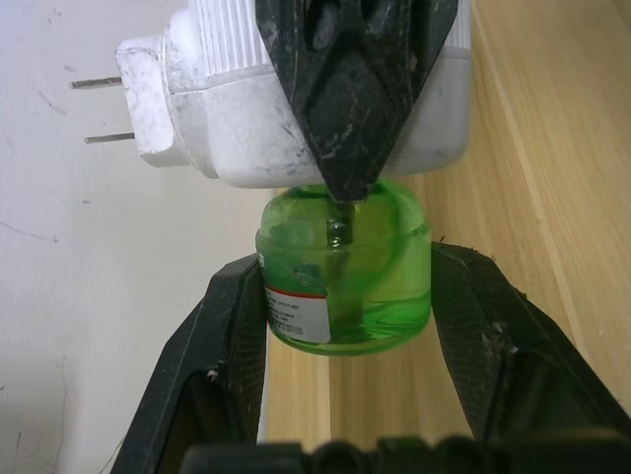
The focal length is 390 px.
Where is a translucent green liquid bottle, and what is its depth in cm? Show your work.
Position in the image: (345, 266)
Edge pixels: (263, 274), (429, 265)
Span in the image = √((429 - 263)² + (274 - 265)²) = 166 px
Actual span ≈ 3.7 cm
Distance = focal length × actual span / span in the image = 390 × 3.7 / 166 = 8.7 cm
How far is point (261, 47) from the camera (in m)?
0.06
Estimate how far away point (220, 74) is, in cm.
6.5
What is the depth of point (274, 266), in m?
0.09
